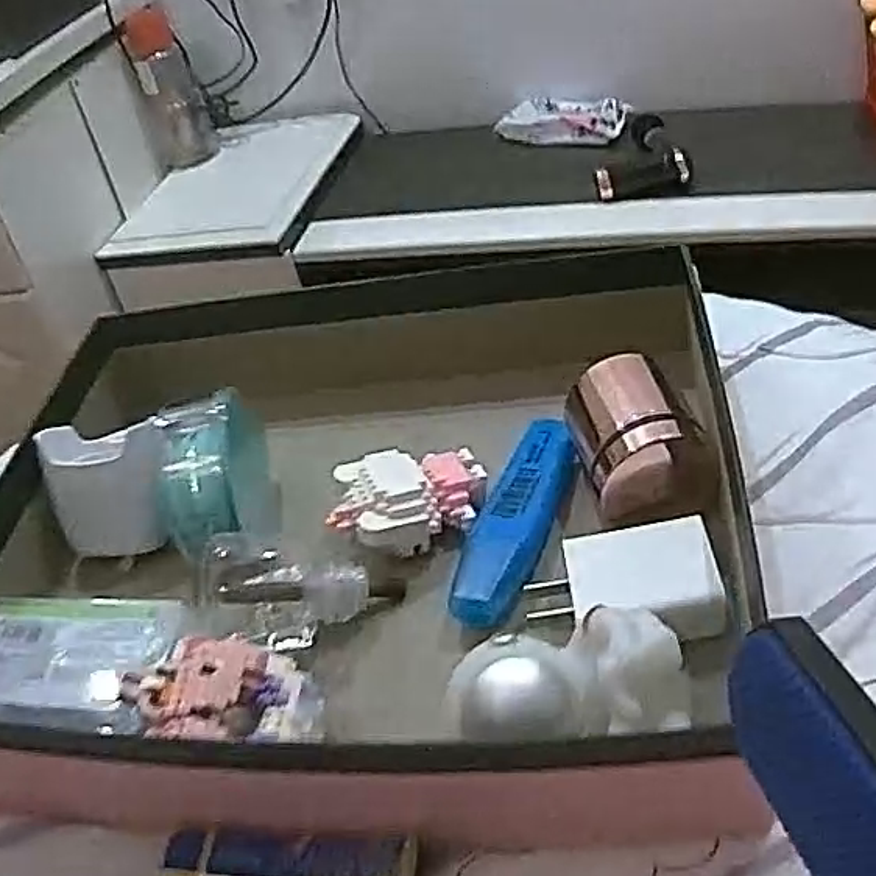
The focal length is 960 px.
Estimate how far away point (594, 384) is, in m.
0.34
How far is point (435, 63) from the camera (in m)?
1.43
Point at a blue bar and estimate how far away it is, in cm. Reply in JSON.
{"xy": [508, 499], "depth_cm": 34.2}
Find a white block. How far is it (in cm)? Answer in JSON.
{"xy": [646, 574], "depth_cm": 28.9}
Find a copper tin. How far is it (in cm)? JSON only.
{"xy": [633, 429], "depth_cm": 31.6}
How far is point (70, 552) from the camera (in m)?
0.40
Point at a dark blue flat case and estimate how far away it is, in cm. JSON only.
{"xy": [295, 858], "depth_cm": 25.5}
